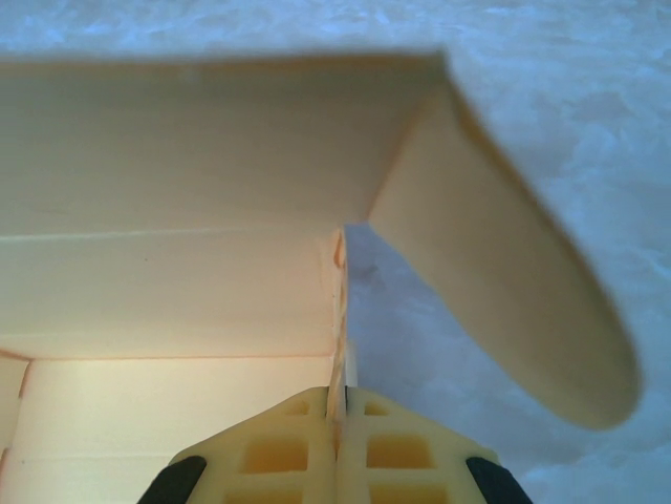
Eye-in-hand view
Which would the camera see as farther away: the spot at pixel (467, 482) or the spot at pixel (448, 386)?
spot at pixel (448, 386)
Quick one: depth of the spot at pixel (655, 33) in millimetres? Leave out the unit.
270
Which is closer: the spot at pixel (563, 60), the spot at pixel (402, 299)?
spot at pixel (402, 299)
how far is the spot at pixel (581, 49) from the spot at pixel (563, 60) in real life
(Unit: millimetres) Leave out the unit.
16
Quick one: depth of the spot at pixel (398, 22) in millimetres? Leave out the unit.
292
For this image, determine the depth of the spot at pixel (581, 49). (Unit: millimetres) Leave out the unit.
269
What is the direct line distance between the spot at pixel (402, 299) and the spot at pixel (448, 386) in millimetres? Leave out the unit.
46
